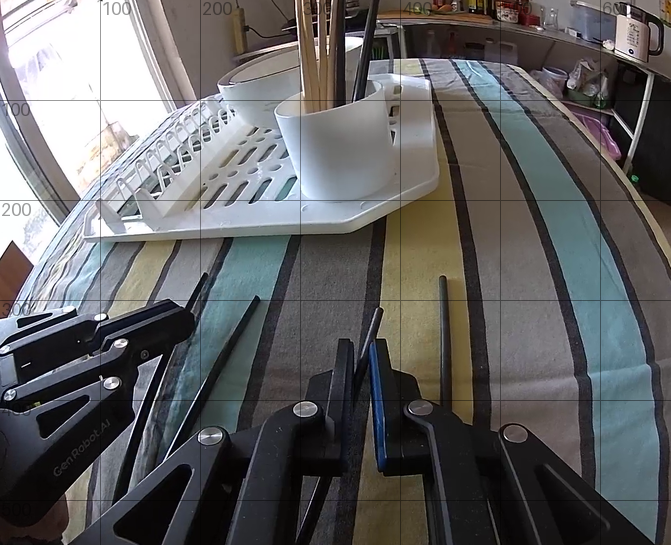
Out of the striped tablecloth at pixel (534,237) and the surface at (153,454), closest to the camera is the surface at (153,454).
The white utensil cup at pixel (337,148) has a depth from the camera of 6.1 inches.
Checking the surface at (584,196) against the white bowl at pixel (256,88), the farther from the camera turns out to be the white bowl at pixel (256,88).
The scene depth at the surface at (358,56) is 8.8 inches.
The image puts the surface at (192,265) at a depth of 7.7 inches.
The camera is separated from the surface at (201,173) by 10.6 inches.
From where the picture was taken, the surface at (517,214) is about 6.5 inches away.
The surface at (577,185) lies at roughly 6.7 inches from the camera.
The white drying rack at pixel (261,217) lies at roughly 7.5 inches from the camera.
